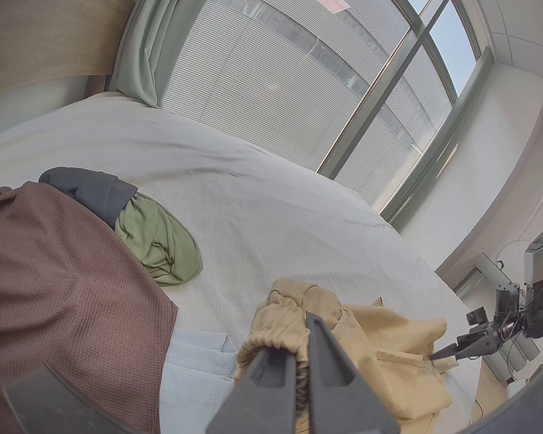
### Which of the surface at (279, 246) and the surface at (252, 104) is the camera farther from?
the surface at (252, 104)

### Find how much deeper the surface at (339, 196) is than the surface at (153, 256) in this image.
about 0.867 metres

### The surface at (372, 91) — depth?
about 1.161 metres

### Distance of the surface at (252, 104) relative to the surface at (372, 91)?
about 0.962 metres

